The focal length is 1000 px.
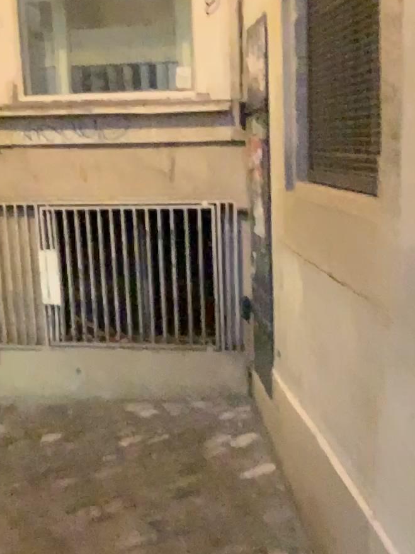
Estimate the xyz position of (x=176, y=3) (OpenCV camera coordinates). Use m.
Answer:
(-0.13, -1.09, 4.20)

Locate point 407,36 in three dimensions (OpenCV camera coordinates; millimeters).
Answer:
(317, -377, 1627)

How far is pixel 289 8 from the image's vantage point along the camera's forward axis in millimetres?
2859

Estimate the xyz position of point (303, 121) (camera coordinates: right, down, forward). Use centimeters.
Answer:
(26, -41, 275)

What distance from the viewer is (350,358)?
2132 mm

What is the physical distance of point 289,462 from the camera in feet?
9.19

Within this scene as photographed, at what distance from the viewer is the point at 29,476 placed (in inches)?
132

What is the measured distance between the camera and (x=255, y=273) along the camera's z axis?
357cm

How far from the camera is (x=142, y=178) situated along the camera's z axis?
4.10m

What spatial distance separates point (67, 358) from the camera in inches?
172

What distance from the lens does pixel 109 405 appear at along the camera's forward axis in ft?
13.4

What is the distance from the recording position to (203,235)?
4111mm
